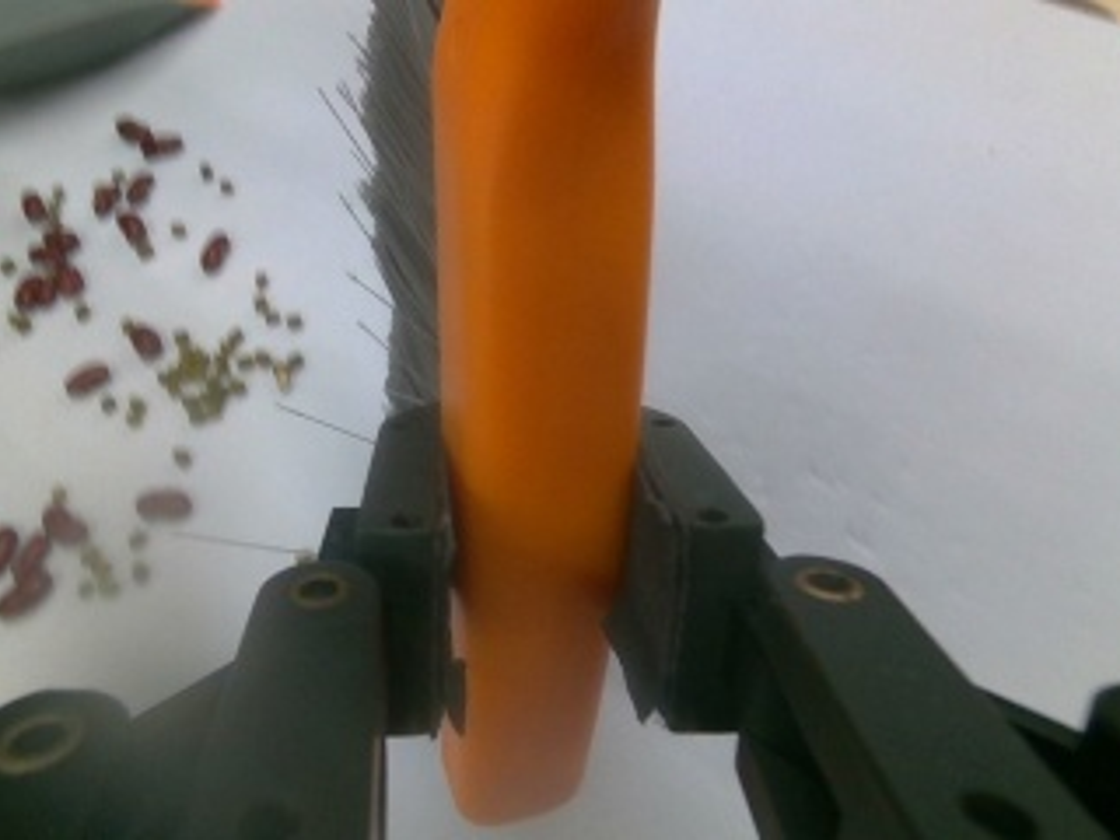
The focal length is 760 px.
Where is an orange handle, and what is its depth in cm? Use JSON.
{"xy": [544, 61], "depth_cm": 6.5}
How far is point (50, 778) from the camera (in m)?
0.05
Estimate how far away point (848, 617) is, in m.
0.06
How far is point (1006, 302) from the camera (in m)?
0.22
